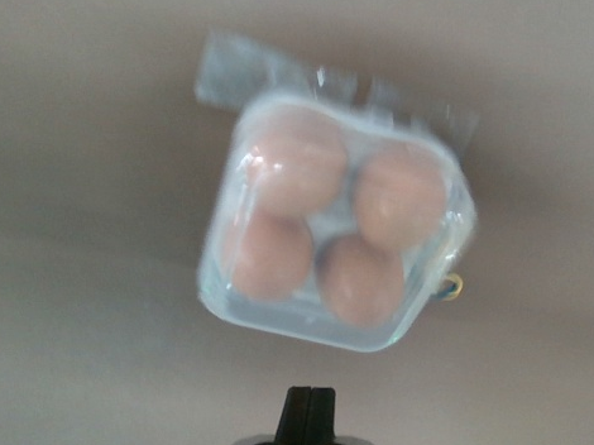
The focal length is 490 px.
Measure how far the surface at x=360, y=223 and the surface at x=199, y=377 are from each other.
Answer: 16.9 centimeters
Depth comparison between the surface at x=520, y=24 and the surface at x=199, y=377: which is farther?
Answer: the surface at x=199, y=377
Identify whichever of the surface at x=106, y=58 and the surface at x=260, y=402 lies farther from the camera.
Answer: the surface at x=260, y=402
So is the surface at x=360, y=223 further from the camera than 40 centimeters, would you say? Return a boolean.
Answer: false
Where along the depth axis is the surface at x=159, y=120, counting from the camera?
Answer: 23.3 centimeters
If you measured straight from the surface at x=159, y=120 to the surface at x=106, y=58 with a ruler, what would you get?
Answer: 3.3 centimeters
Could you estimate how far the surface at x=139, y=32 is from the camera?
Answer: 21.3 centimeters
